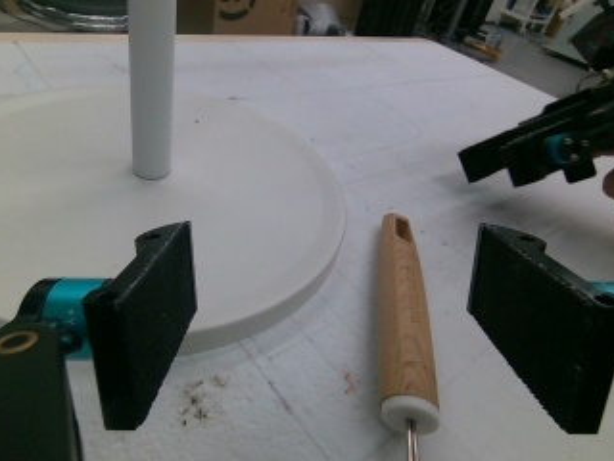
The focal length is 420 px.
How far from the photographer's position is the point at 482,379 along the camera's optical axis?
178 mm

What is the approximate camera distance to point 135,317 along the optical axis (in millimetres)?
68

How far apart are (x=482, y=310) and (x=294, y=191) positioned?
0.147m

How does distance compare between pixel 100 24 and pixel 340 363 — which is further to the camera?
pixel 100 24

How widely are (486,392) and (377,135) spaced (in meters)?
0.228

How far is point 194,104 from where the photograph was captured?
28.8cm

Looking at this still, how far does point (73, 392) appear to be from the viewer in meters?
0.118

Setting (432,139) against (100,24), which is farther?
(100,24)

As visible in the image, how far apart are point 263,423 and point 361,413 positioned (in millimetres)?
36

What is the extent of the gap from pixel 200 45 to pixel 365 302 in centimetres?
34.1

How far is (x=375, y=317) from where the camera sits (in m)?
0.191

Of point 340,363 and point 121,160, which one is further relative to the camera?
point 121,160

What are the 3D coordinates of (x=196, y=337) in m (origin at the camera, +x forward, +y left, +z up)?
(0.149, 0.040, -0.039)

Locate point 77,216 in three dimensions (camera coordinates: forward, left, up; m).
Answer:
(0.178, 0.100, 0.006)

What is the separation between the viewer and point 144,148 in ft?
0.656

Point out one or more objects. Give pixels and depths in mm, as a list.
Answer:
- handle (405, 310): 173 mm

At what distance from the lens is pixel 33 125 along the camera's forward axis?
223 millimetres

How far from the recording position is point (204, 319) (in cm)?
15.2
